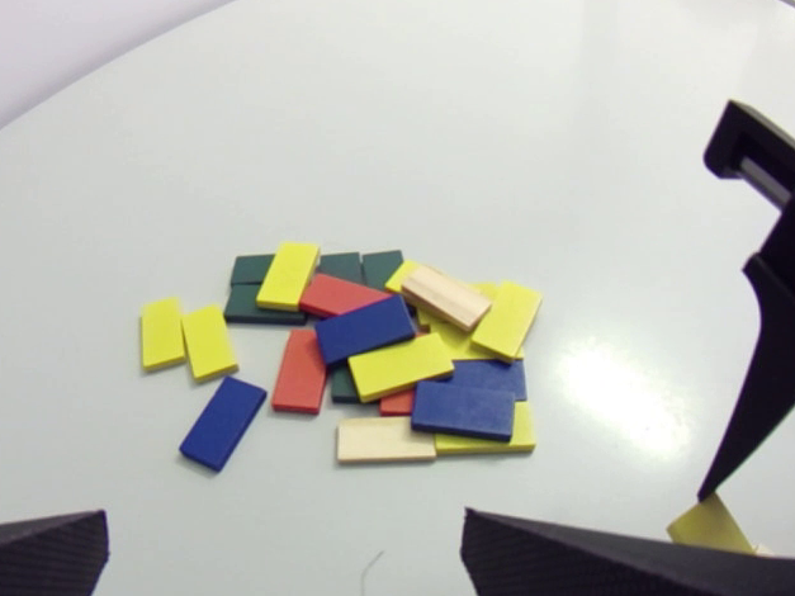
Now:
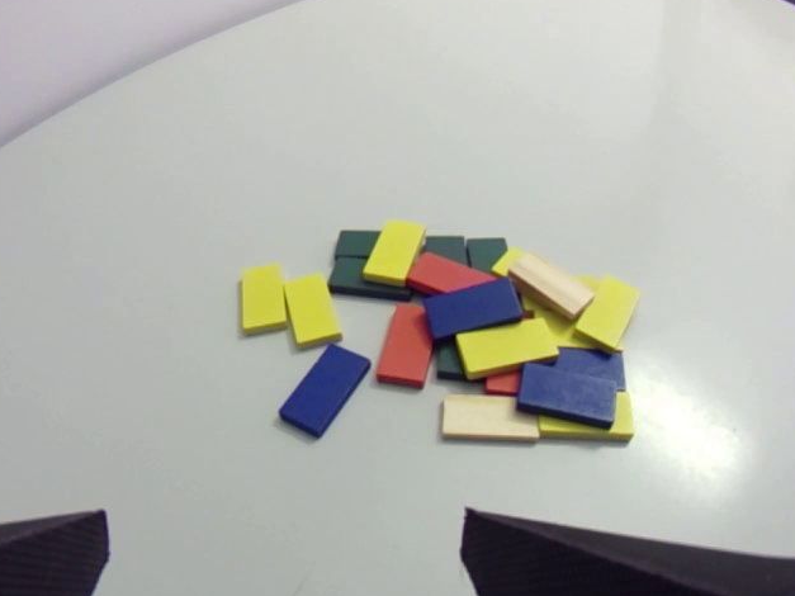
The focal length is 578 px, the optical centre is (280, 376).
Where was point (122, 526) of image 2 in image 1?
hidden
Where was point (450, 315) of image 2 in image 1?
[343, 337]
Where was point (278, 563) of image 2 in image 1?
out of view
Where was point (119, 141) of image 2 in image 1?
[27, 176]
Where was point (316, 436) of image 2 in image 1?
[216, 471]
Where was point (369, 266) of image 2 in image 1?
[263, 293]
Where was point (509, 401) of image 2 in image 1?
[404, 421]
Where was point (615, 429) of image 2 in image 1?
[515, 441]
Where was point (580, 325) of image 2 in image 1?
[476, 336]
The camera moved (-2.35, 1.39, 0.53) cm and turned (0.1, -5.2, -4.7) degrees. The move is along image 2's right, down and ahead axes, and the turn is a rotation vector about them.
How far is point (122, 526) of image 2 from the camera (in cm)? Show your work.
Same point in image 1: hidden, so can't triangulate
Depth by eye ≈ 23.4 cm
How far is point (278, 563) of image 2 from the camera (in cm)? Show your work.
Same point in image 1: out of view, so can't triangulate
Depth by eye ≈ 21.2 cm
